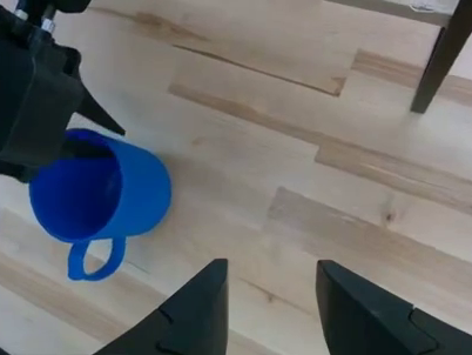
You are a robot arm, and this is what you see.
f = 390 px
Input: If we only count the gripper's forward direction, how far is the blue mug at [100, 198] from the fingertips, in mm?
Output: Approximately 255 mm.
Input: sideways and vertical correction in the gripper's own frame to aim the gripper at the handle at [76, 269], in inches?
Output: You'd move 5.6 in left and 3.7 in down.
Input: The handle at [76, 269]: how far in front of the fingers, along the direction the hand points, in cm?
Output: 16.8 cm ahead.
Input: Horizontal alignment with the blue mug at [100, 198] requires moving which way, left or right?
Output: Looks like left.
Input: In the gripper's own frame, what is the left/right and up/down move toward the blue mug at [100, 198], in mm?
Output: Go 152 mm left and 64 mm down.
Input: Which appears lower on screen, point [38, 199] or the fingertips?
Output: The fingertips are lower in the picture.
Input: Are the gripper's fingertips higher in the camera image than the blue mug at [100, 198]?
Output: No.
